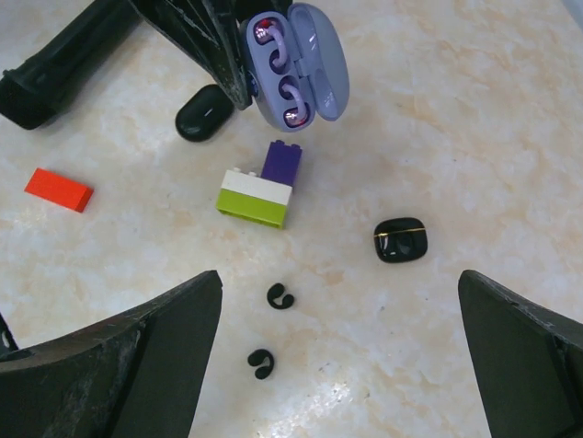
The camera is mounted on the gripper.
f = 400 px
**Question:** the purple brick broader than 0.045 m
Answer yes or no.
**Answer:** no

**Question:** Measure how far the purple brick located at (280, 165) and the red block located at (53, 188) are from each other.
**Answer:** Around 0.214 m, point to point.

